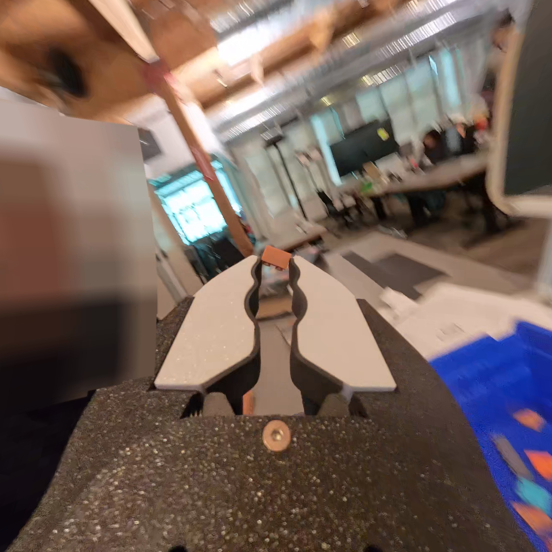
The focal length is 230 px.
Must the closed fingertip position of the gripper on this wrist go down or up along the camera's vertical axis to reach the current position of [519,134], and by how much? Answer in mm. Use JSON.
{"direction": "up", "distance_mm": 178}

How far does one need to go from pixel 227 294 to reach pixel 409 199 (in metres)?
3.76

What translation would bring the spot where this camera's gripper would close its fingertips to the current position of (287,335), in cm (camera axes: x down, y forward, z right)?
(13.9, 36.0, 2.6)

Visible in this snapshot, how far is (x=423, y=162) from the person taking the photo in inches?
133.27

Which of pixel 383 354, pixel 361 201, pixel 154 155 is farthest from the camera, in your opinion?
pixel 361 201

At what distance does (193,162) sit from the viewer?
13.355ft

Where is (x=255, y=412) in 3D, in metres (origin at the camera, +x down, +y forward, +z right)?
(0.234, 0.396, -0.036)

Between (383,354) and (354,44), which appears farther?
(354,44)

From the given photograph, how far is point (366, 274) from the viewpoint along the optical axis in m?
0.69

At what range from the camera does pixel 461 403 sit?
0.23m

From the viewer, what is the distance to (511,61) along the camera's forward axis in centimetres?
30.6

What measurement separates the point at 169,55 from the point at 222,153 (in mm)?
2192

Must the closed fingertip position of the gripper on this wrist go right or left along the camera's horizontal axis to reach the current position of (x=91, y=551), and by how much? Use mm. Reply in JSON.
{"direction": "left", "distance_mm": 28}

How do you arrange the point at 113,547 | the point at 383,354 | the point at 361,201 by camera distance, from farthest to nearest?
the point at 361,201 > the point at 383,354 > the point at 113,547

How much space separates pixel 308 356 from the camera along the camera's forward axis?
0.234 ft

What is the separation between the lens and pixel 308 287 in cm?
10.1

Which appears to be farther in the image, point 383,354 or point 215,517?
point 383,354

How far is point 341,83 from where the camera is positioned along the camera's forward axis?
453.2cm

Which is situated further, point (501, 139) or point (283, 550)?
point (501, 139)

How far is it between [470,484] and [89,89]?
408.9cm

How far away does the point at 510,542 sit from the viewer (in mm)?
40

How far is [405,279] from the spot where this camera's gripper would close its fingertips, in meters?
0.54

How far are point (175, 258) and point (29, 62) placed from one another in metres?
2.66

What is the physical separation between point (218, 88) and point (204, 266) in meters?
3.93

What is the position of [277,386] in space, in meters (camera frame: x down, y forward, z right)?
(0.205, 0.429, 0.002)

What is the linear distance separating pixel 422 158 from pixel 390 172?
0.46 m

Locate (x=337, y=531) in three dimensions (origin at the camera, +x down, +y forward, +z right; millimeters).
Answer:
(42, 38, 10)
